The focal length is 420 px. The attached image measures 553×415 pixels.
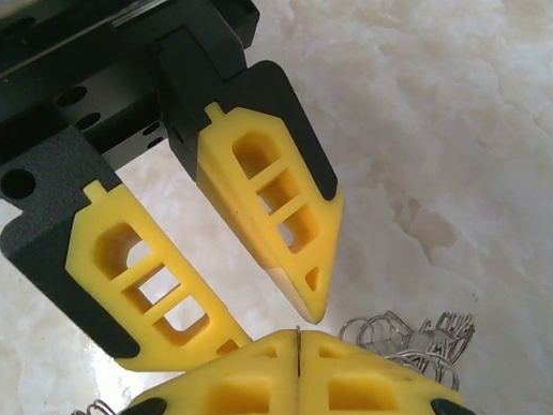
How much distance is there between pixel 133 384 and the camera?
9.66 inches

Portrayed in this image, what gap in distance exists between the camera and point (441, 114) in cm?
29.8

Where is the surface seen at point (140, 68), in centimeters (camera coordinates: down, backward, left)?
(-3.4, -10.2, 3.3)

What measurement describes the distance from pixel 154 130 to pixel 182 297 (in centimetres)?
6.3

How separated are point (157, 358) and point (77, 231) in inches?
1.39

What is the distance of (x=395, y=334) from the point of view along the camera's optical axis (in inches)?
9.41

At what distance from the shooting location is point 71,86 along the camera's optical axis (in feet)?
0.296

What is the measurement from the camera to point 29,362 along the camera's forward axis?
259 millimetres

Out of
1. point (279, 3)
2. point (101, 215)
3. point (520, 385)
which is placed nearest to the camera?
point (101, 215)

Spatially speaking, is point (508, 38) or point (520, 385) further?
point (508, 38)

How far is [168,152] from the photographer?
1.028 feet

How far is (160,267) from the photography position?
0.101 metres

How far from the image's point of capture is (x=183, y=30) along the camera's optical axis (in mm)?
98

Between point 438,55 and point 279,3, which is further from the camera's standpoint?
point 279,3

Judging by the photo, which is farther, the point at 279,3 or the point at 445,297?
the point at 279,3

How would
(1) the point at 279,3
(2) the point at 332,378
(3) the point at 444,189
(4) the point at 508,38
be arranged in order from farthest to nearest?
(1) the point at 279,3 > (4) the point at 508,38 > (3) the point at 444,189 > (2) the point at 332,378

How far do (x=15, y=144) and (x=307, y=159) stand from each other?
67 millimetres

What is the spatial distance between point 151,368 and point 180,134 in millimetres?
63

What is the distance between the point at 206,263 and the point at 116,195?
182 mm

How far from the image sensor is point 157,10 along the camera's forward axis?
0.327ft

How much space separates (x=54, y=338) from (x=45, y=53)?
226 mm

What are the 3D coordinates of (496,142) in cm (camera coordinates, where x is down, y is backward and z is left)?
(-4.5, -28.3, -15.3)

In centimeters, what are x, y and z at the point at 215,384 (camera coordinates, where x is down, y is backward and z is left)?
(2.9, -7.1, 1.0)
